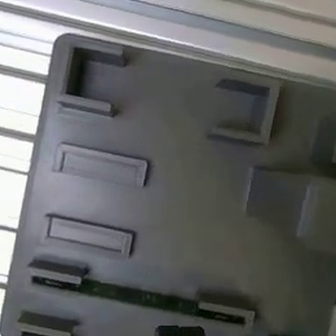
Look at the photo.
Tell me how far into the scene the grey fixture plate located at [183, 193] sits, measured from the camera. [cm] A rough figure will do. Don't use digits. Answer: thirty-three centimetres
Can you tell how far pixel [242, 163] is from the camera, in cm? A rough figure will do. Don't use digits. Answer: thirty-three centimetres
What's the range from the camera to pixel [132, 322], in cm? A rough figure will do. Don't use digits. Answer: thirty-three centimetres
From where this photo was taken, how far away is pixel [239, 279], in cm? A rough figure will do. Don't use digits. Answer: thirty-four centimetres
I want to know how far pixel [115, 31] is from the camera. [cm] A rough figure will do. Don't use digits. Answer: thirty-four centimetres
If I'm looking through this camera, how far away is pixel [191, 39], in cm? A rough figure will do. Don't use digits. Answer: thirty-four centimetres
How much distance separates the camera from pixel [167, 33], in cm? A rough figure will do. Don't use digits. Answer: thirty-four centimetres
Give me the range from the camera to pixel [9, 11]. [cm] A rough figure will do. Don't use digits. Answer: thirty-three centimetres
